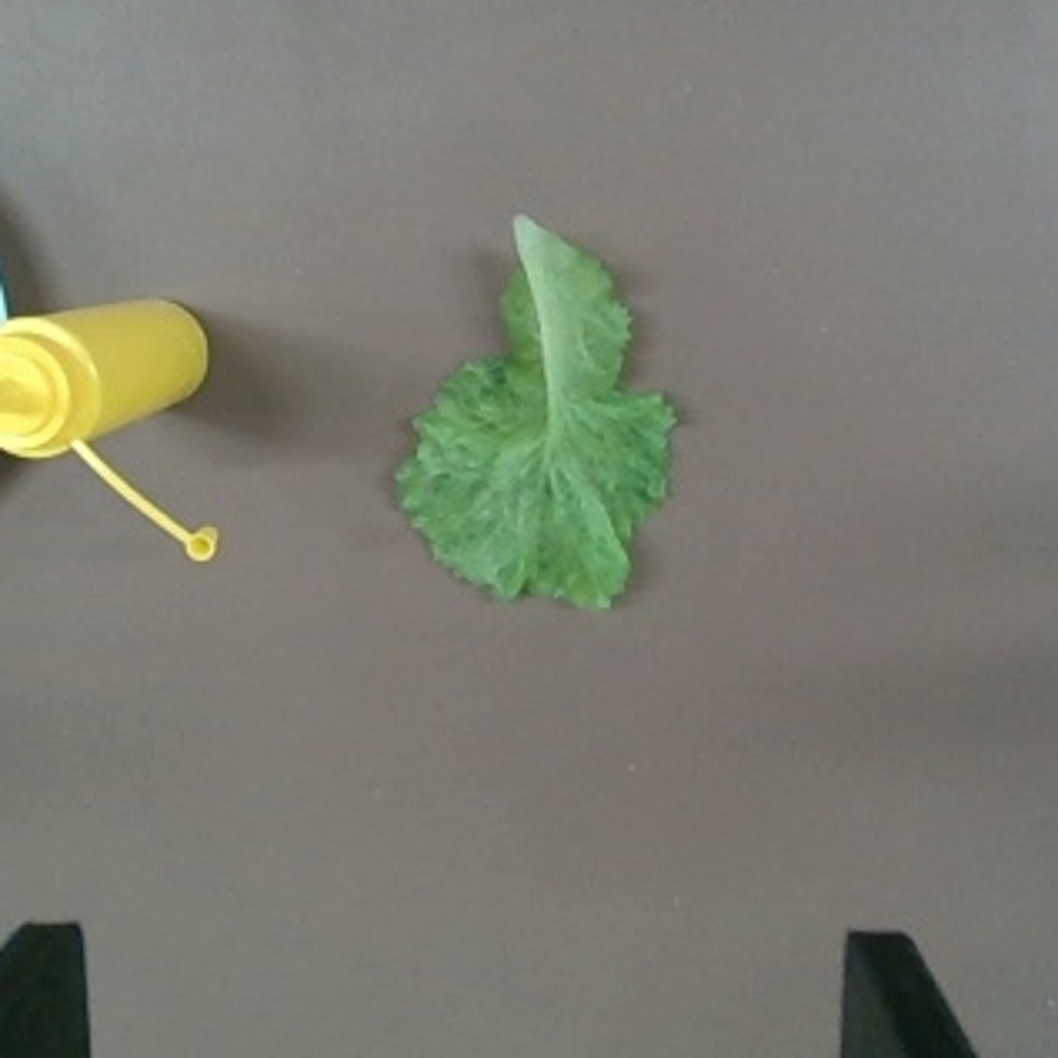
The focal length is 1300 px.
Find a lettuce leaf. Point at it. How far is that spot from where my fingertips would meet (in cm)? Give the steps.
Where the fingertips would meet: at (477, 963), depth ≈ 16.4 cm
Lettuce leaf: at (535, 472), depth ≈ 56.5 cm
Forward = object depth − fingertip depth = 56.5 − 16.4 = 40.1 cm
Right of the fingertips ≈ -0.1 cm
Down from the fingertips ≈ -6.9 cm
Straight-line distance = √(forward² + right² + down²) = √(40.1² + (-0.1)² + (-6.9)²) = 40.7 cm
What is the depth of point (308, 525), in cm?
58.7
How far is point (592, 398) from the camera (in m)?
0.559
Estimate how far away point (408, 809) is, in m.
0.614
